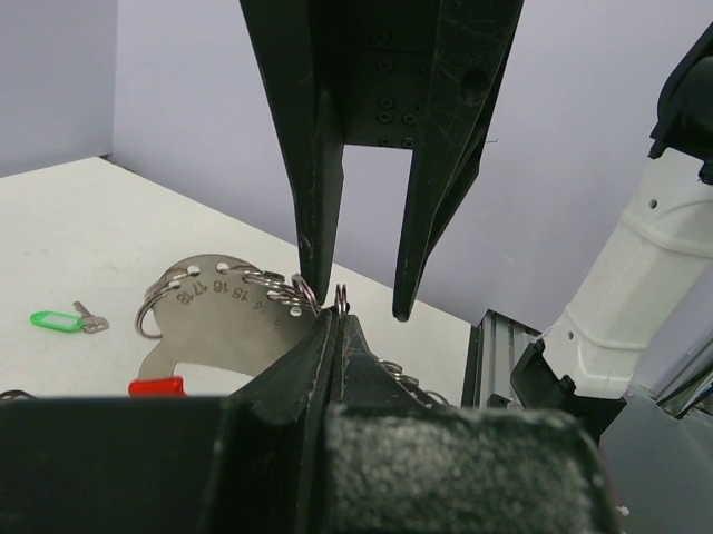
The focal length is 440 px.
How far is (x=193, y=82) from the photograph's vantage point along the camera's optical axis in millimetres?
704

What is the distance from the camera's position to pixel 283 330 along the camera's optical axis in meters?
0.154

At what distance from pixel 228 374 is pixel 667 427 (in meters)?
0.604

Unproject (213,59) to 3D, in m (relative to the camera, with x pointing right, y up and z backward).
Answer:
(-0.220, 0.332, -0.678)

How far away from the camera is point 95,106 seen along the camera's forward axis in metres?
0.731

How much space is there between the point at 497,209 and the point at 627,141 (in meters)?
0.183

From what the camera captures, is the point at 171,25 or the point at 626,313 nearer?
the point at 626,313

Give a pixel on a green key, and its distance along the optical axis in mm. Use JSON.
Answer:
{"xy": [57, 322], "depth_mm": 430}

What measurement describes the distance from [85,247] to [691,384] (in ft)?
2.794

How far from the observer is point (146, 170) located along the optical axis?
80.1cm

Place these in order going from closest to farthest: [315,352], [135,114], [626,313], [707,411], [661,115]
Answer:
[315,352] → [661,115] → [626,313] → [707,411] → [135,114]

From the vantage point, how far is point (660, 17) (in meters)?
0.499

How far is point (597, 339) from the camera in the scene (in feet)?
1.126

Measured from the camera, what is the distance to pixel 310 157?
0.138 m

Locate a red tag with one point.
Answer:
(155, 386)

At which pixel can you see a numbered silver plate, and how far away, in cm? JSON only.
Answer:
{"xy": [224, 318], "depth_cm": 15.7}

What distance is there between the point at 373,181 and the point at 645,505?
1.746 feet

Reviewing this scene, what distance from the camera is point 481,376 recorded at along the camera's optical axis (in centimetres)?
58.1

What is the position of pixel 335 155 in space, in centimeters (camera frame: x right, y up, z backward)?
(-0.7, 4.2, -15.9)

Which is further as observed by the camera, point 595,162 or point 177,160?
point 177,160
